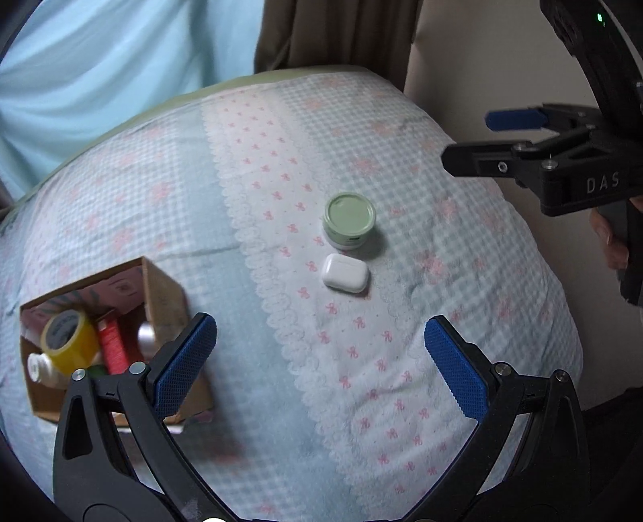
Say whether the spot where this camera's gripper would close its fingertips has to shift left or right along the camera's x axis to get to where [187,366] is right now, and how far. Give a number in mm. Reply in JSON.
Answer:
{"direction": "left", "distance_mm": 52}

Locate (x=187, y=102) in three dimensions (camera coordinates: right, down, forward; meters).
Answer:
(-0.331, -0.352, 0.467)

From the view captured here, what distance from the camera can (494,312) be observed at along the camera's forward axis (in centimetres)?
29.7

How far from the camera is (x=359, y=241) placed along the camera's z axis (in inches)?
12.59

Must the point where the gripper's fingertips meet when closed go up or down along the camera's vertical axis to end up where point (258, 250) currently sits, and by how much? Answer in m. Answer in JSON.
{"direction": "up", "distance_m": 0.028}

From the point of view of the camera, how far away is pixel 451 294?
1.025ft

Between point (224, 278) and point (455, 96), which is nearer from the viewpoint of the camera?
point (224, 278)

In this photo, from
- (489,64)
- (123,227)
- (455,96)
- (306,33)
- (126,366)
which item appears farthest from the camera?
(455,96)

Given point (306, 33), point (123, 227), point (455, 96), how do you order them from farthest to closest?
point (455, 96) → point (306, 33) → point (123, 227)

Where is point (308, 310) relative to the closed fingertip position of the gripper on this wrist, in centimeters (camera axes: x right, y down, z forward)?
(-1.6, 4.5, 16.7)

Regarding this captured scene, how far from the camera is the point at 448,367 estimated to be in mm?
82

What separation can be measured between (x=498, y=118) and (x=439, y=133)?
1.293 feet

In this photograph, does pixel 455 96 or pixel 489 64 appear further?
pixel 455 96

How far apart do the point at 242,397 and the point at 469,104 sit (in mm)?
833

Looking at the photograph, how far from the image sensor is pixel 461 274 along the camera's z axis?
32.4 centimetres

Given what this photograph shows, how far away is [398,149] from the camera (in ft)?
1.407

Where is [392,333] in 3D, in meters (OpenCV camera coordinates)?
(0.089, 0.111, 0.291)

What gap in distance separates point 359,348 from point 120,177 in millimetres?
532

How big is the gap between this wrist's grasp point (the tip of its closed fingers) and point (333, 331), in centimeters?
17.3

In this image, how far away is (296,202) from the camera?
0.363 m

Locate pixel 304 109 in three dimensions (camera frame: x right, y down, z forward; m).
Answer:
(-0.038, -0.289, 0.468)

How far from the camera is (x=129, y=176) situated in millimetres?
368

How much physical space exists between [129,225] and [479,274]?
57.0 cm

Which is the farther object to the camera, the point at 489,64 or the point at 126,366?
the point at 489,64

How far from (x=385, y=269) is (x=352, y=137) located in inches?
10.25

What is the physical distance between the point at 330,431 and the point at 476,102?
0.799 metres

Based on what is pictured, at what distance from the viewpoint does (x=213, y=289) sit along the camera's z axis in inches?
11.80
